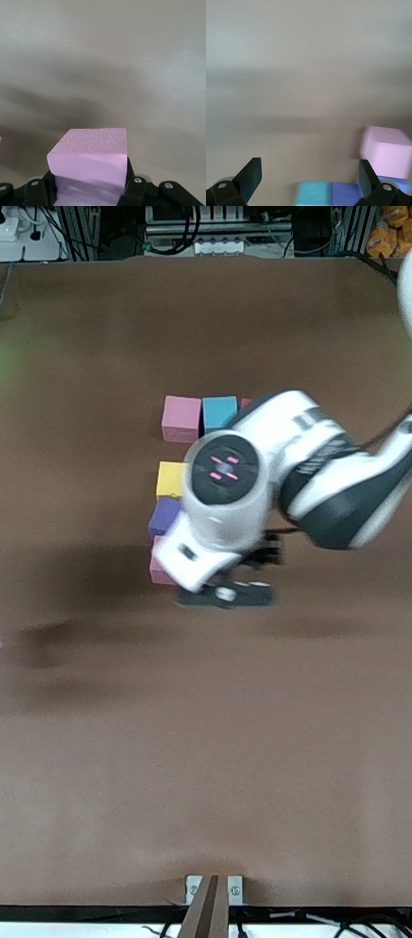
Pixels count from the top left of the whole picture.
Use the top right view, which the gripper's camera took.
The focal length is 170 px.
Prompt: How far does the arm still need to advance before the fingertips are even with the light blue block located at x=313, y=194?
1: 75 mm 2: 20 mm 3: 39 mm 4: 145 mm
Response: 4

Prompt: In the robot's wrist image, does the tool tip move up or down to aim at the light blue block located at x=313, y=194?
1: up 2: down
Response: 2

